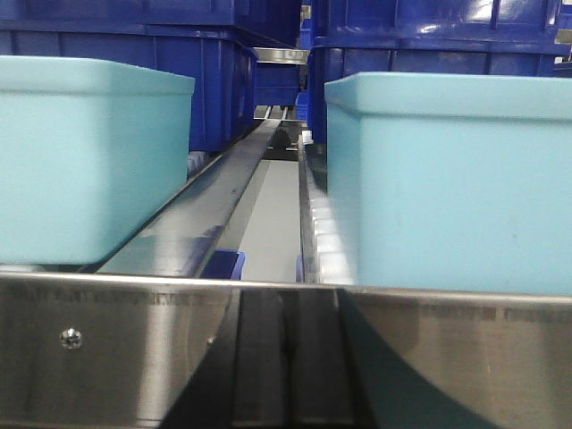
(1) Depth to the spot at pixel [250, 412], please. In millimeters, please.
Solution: Approx. 72 millimeters
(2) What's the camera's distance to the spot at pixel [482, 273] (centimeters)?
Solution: Approx. 20.6 centimeters
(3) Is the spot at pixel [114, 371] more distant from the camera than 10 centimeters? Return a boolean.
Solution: True
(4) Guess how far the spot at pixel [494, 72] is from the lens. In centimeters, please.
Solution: Approx. 60.7 centimeters
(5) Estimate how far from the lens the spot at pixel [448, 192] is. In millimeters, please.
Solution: Approx. 198 millimeters
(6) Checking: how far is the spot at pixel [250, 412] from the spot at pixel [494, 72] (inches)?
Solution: Approx. 25.3 inches
